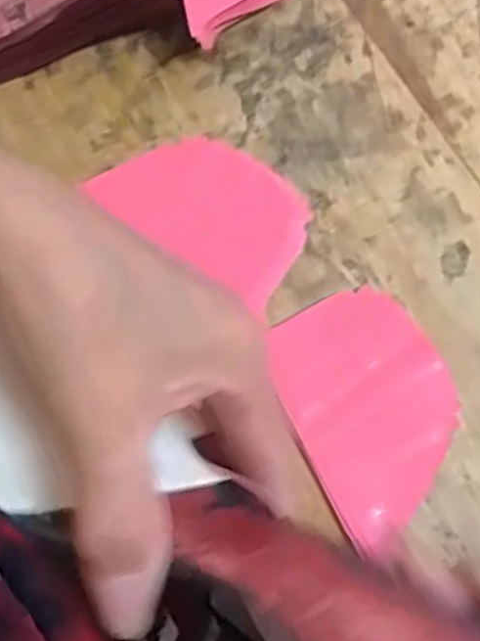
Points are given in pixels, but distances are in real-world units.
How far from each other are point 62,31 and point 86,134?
0.200 ft

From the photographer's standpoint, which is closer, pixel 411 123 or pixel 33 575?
pixel 33 575

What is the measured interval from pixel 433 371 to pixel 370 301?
51 millimetres

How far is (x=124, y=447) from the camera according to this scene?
19.6 cm

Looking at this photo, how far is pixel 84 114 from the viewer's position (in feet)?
1.425

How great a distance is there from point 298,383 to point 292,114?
0.550 ft

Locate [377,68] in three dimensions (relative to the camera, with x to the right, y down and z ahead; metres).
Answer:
(0.087, -0.160, 0.450)

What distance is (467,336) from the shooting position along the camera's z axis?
412 mm

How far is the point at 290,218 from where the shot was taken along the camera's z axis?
0.423 metres

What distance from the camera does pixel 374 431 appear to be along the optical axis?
38.8cm

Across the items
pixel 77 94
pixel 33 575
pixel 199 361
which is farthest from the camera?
pixel 77 94

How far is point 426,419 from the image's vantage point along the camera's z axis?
1.296 ft

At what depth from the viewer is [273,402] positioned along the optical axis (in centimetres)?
23.1

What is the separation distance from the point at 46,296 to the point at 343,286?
0.810 feet

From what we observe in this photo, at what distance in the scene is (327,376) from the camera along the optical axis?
0.398 metres

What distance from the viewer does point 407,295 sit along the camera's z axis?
417 millimetres

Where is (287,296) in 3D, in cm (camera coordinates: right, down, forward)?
(2.7, -1.5, 41.7)

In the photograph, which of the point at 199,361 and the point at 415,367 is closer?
the point at 199,361

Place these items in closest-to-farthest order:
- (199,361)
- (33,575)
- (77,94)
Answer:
(199,361) < (33,575) < (77,94)

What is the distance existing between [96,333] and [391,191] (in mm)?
277

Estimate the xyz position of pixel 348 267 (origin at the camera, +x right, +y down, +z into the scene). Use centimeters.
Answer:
(6.2, -3.1, 41.9)

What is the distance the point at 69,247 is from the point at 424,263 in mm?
270
